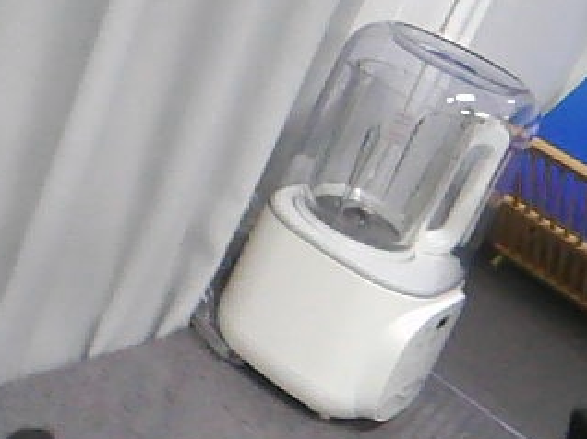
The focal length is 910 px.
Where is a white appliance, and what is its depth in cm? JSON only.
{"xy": [340, 301], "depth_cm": 82.5}
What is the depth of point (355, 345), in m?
0.830
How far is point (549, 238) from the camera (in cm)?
135.5
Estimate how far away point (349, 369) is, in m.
0.836
